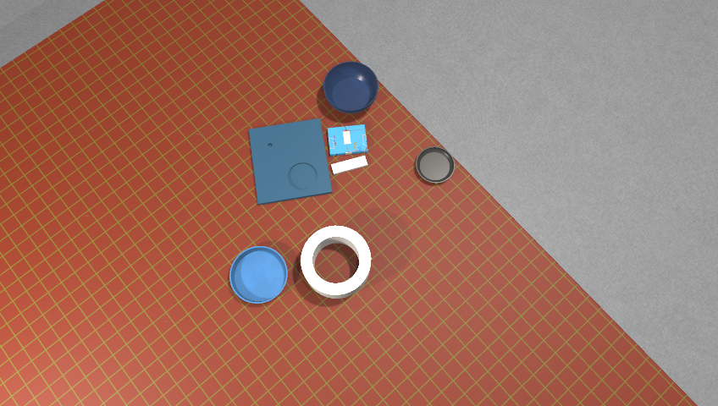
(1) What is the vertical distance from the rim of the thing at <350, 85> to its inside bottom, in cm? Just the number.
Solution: 3.3
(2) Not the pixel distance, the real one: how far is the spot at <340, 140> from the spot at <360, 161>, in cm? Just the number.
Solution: 5.3
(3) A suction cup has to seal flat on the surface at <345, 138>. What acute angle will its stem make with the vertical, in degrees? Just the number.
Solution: 0
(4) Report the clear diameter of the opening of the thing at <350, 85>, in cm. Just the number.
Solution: 9.6
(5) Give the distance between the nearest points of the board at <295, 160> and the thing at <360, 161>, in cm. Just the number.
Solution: 0.6
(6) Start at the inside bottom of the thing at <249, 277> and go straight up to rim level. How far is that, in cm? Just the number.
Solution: 1.4
